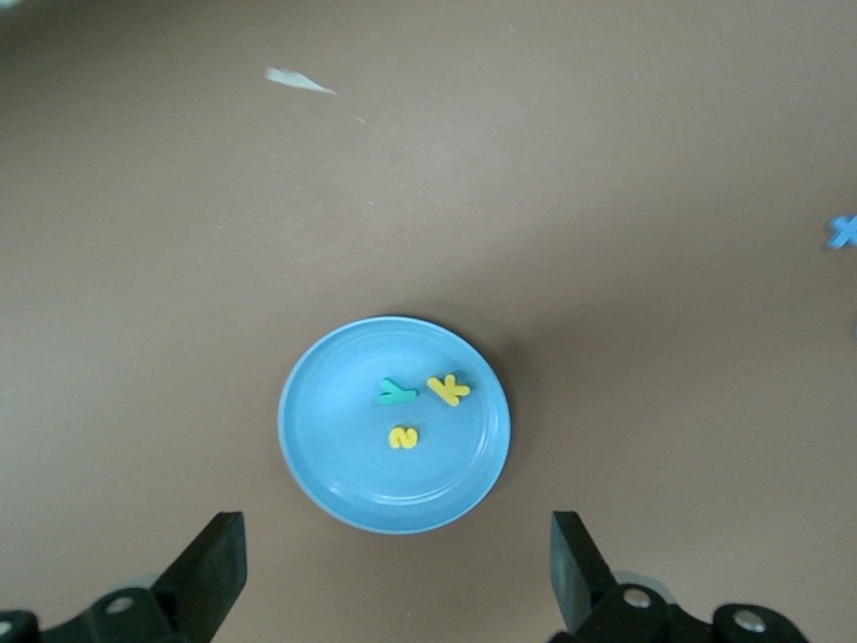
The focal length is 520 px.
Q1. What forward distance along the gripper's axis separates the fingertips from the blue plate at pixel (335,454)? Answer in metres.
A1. 0.293m

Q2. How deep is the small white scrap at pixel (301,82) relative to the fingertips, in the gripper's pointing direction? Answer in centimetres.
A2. 26.9cm

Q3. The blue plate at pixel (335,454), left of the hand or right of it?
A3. left

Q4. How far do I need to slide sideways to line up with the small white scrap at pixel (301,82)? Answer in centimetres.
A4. left by 9.4cm

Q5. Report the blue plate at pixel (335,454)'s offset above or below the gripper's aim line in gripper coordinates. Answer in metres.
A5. down by 0.078m

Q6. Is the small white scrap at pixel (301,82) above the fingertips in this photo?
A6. yes

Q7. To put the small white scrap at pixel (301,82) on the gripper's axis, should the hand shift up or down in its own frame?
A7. up

